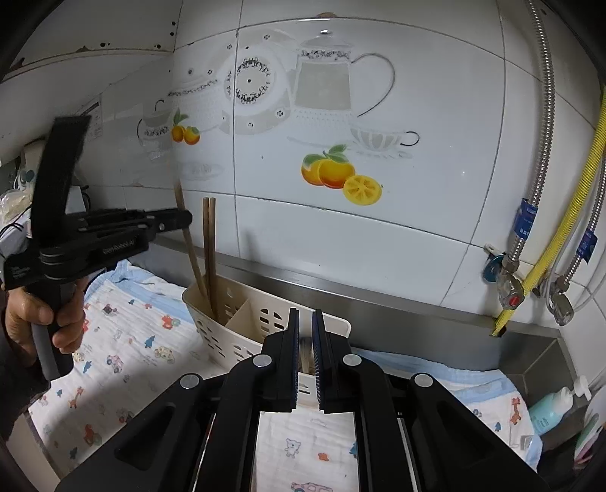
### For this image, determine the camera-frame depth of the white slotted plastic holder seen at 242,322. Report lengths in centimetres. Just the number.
28.7

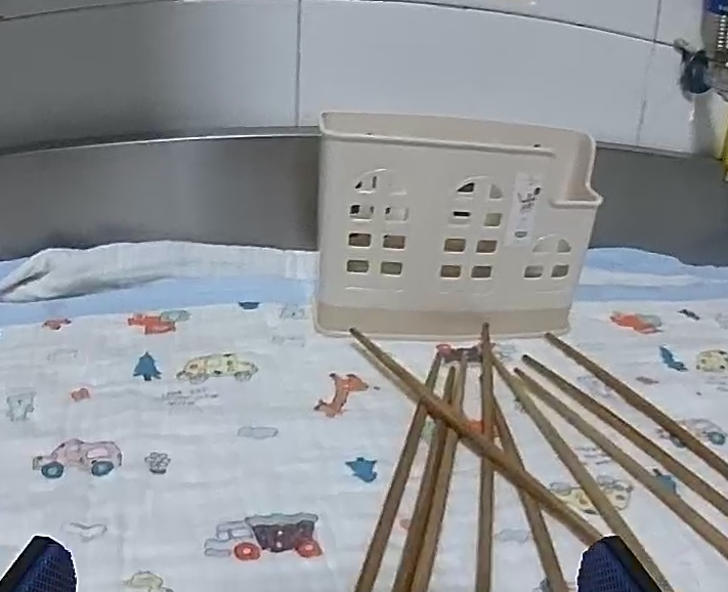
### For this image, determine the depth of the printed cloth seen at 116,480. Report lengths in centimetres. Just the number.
29.8

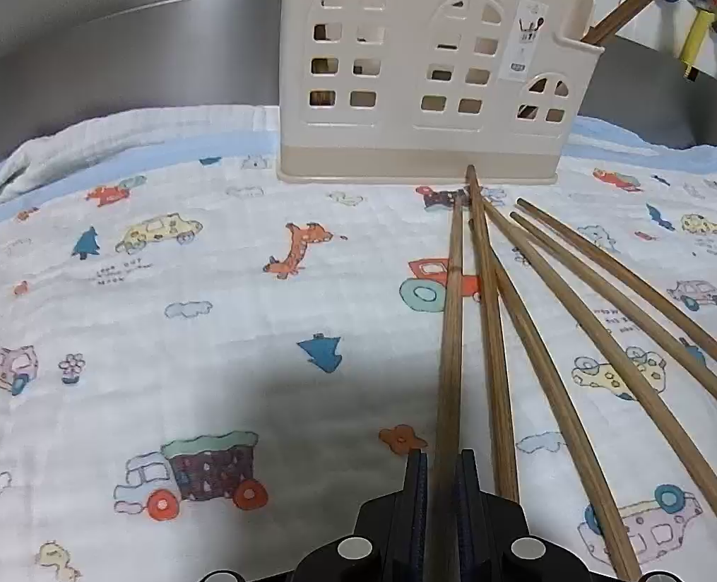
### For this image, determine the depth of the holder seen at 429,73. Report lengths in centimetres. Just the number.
21.7

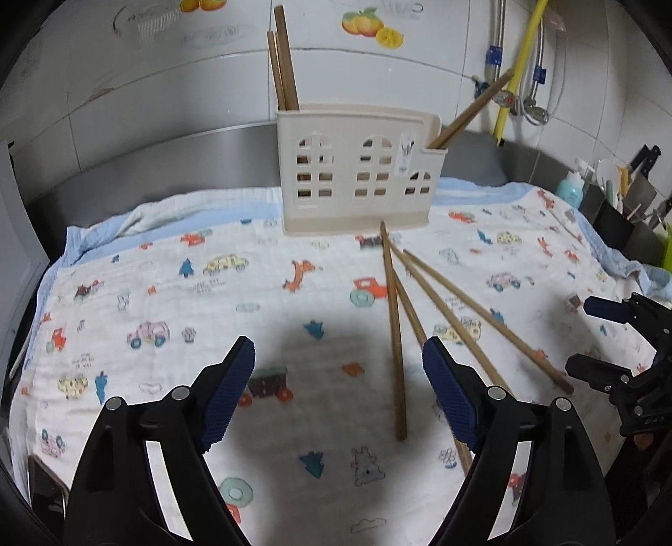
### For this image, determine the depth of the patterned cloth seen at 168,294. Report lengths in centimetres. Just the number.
21.9

